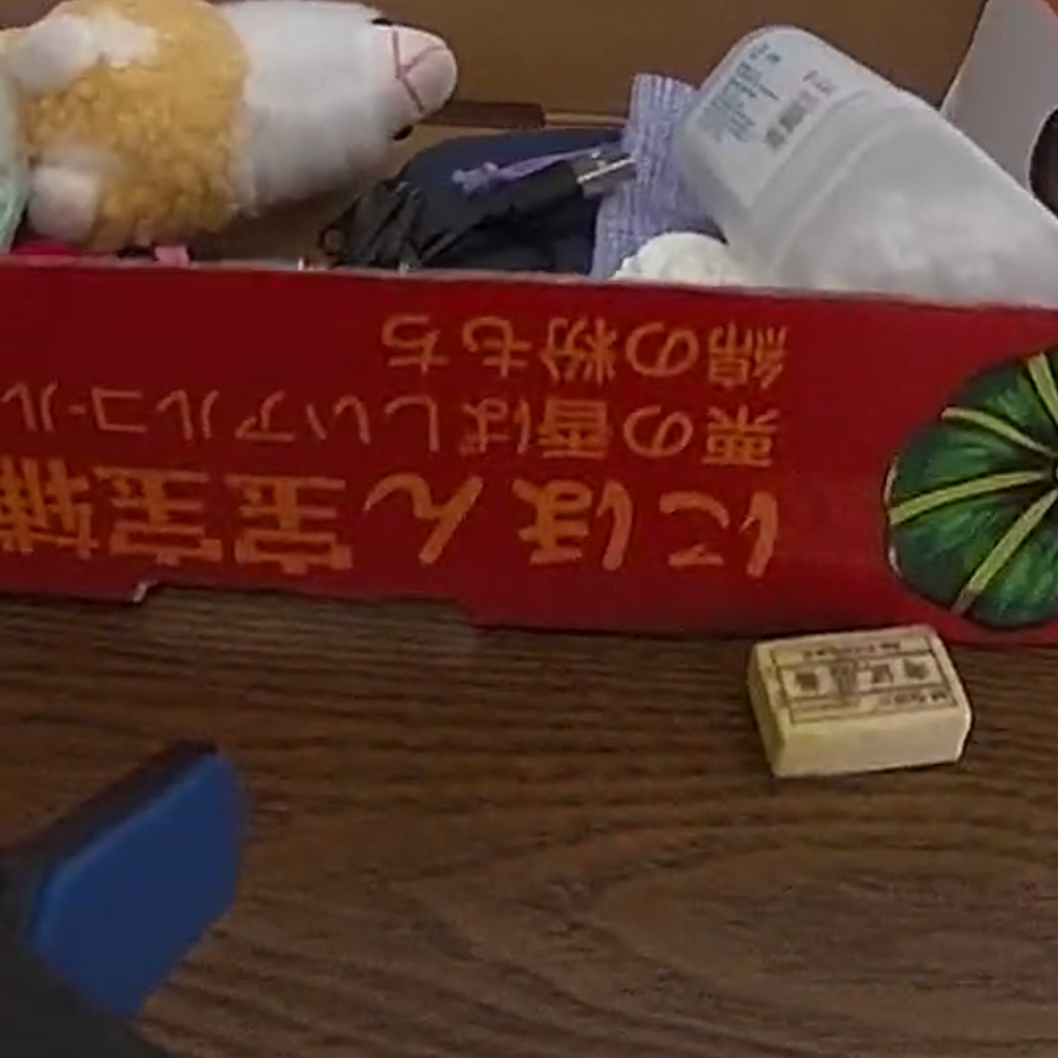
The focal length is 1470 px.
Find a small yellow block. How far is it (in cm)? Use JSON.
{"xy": [859, 705], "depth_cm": 22.3}
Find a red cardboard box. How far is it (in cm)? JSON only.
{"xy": [208, 464], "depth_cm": 22.2}
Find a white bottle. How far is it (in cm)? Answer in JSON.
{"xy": [859, 178], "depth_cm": 23.6}
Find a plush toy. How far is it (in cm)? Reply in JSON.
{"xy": [208, 129], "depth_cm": 29.8}
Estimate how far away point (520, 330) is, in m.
0.209
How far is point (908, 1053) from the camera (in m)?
0.183
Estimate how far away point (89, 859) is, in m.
0.097
